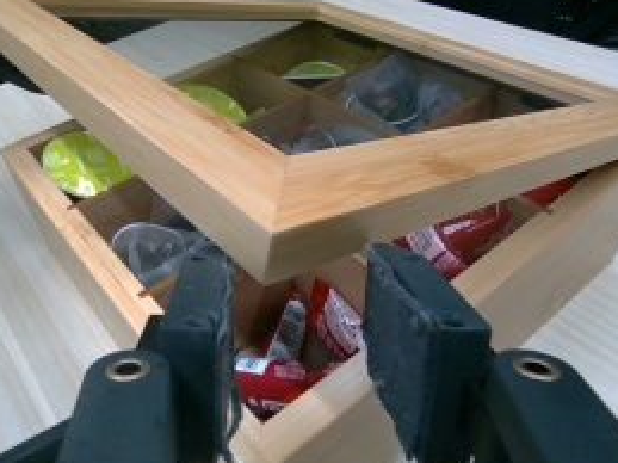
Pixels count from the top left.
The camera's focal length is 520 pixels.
Operator: Is pixel <576, 242> further back in the scene than pixel <5, 330>?
Robot: no
Operator: In terms of depth, which comes first from the camera: pixel <423, 342> or pixel <99, 65>? Reply in plain English.
Robot: Pixel <423, 342> is nearer.
Operator: Depth to pixel <340, 294>, please. Give it in meters. Reply in plain English.
Robot: 0.211 m, roughly.
Operator: please estimate depth for pixel <13, 368>
Give it in meters. Reply in plain English.
Robot: Around 0.245 m.
Operator: Pixel <530, 263>: less than 0.4 m from camera?
Robot: yes
Operator: Estimate the real-world distance between pixel <340, 294> and pixel <423, 342>. Give it in meters. Reply in plain English.
Robot: It's about 0.138 m.
Operator: Not the pixel distance, the real one: how far is pixel <13, 368> from pixel <5, 330>? Give it in meters. Reply in plain English.
Robot: My estimate is 0.028 m.
Operator: I need the actual distance from pixel <99, 65> to pixel <576, 242>, not the on-screen one. Give it in meters. Reply in plain English.
Robot: I'd say 0.191 m.
